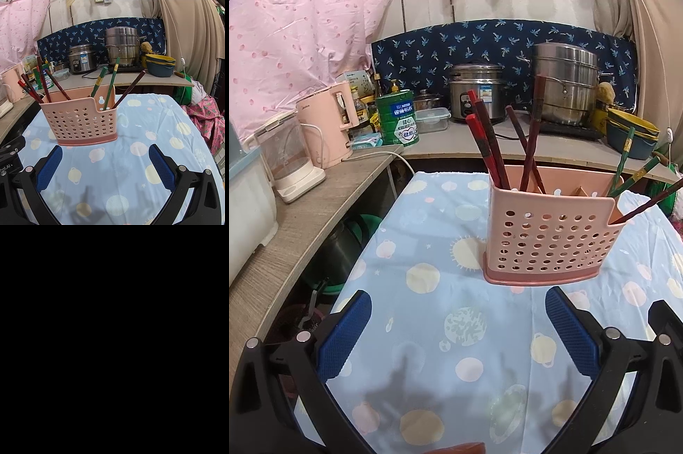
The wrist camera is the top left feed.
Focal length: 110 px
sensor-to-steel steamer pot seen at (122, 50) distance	68.3cm.
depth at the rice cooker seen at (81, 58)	78.3cm.
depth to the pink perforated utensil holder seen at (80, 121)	24.6cm.
